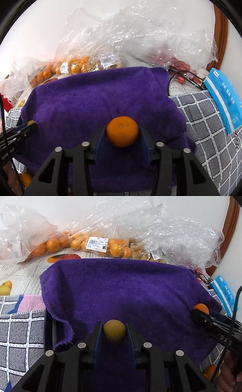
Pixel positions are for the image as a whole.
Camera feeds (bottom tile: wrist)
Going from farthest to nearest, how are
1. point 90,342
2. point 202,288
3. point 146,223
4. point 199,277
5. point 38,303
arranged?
point 199,277 > point 146,223 > point 202,288 > point 38,303 > point 90,342

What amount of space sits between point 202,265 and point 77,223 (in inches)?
19.25

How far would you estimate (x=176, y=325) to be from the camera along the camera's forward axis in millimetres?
162

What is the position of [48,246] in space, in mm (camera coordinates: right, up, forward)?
(-182, 126, 211)

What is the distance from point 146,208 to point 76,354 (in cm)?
35.6

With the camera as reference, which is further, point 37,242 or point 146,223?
point 146,223

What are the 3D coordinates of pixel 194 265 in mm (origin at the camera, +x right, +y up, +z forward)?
(252, 97, 296)

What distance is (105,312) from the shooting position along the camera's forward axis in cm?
14.9

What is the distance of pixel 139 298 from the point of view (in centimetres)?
18.3

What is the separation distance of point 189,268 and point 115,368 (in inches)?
13.82

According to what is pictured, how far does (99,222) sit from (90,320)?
24.3cm

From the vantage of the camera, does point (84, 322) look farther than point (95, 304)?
No

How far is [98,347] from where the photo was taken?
0.257ft

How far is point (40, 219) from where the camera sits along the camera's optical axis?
0.14 metres

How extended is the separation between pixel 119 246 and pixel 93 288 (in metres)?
0.14

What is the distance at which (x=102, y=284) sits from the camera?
7.19 inches

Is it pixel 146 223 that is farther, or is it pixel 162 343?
pixel 146 223

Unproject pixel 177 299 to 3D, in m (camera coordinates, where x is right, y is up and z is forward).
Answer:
(0.121, -0.010, 0.209)

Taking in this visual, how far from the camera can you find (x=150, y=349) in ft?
0.23

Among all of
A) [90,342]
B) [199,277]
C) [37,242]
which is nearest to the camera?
[90,342]

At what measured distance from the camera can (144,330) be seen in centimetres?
14.4

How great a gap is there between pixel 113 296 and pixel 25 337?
0.485 feet

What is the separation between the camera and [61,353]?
0.07 metres
